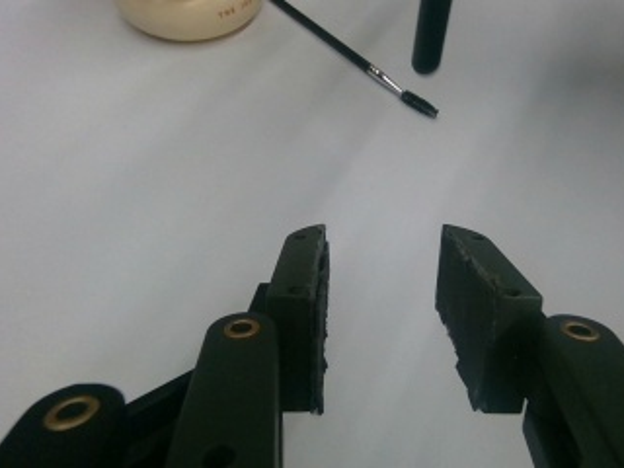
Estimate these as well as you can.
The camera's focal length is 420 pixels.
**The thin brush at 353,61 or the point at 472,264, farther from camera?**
the thin brush at 353,61

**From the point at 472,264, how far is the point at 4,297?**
approx. 21.0cm

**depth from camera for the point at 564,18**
approx. 31.7cm

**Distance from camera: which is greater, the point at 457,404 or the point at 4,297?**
the point at 4,297

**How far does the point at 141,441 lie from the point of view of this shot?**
approx. 6.4cm

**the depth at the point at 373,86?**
approx. 27.5cm

